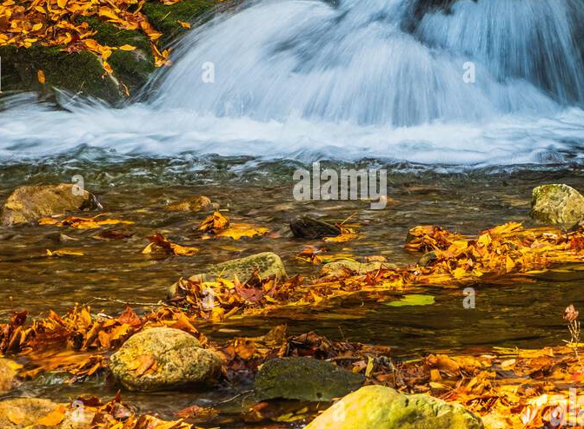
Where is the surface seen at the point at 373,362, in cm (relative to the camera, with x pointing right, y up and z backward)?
(32, -59, -444)

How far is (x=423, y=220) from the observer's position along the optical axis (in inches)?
302

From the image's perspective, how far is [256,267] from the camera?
5.99 m

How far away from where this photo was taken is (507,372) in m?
4.30

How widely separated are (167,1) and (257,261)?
7.75 metres

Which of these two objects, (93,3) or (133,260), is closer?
(133,260)

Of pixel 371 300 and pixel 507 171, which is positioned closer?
pixel 371 300

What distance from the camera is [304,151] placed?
10355 millimetres

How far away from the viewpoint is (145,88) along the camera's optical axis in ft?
40.2

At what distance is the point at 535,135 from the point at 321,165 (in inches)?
93.4

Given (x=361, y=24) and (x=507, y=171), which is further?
(x=361, y=24)

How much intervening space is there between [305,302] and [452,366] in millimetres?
1420

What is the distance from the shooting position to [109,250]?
703cm

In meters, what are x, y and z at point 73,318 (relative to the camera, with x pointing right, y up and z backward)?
(-1.00, -0.48, -5.18)

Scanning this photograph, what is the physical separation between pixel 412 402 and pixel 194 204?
193 inches

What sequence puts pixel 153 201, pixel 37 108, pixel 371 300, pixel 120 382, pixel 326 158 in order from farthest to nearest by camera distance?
pixel 37 108 > pixel 326 158 > pixel 153 201 > pixel 371 300 > pixel 120 382

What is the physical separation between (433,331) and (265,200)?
3.64 metres

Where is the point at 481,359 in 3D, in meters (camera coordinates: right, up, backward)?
(0.77, -0.58, -4.49)

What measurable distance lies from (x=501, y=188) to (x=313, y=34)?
14.7ft

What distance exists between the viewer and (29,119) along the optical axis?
37.5 ft

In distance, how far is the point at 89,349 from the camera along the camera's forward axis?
493cm

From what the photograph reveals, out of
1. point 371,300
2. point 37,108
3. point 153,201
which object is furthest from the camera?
point 37,108

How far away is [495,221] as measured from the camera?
7.55m
